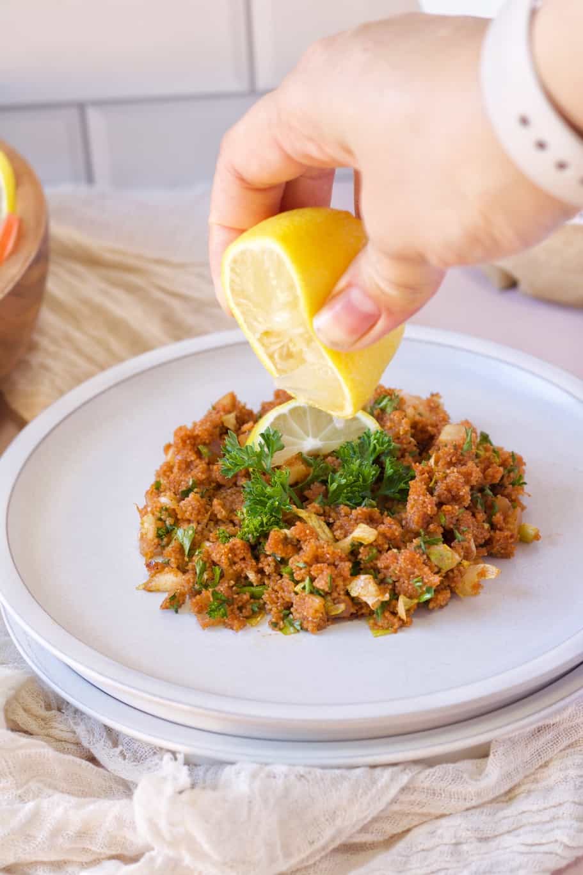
Measured point to point, the food on plate near (327,515) and point (252,126) are 15 cm apart.
Depth-wise, point (392,456) exceeds point (252,126) by 8 cm.
The range from the camera to the food on plate near (327,515) is 56 cm.
The lemon slice near (292,302) and point (333,458) are 9 cm apart.
